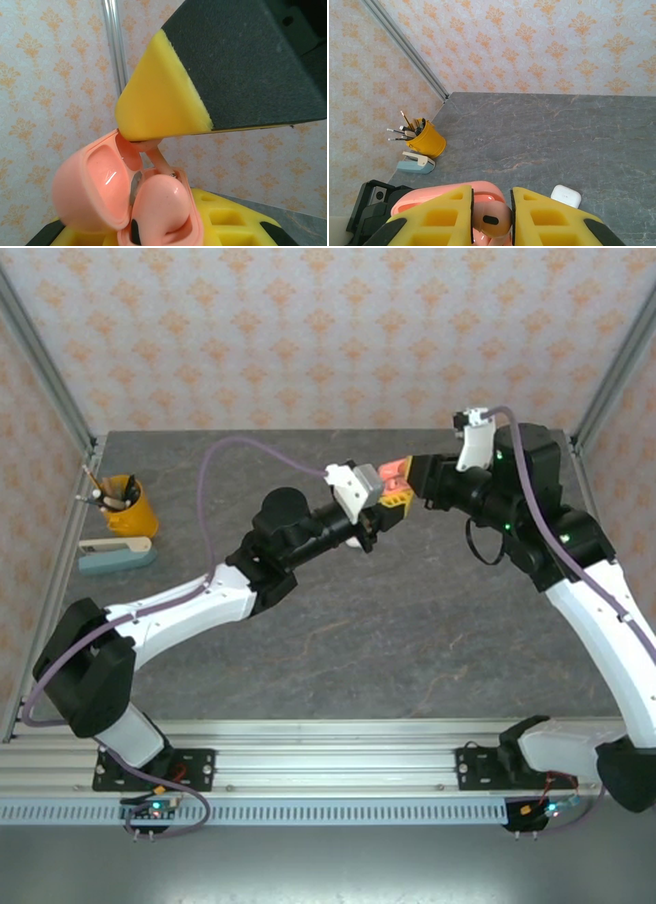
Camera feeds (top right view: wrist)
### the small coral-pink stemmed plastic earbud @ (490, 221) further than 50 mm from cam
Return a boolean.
True

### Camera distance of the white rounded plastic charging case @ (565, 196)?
About 424 mm.

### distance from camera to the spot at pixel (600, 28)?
About 442 mm.

